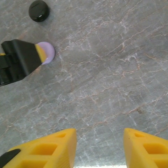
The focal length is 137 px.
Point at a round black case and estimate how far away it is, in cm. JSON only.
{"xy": [38, 10], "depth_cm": 30.6}
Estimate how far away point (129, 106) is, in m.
0.25
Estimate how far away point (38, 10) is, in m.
0.31
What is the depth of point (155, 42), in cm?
24.9
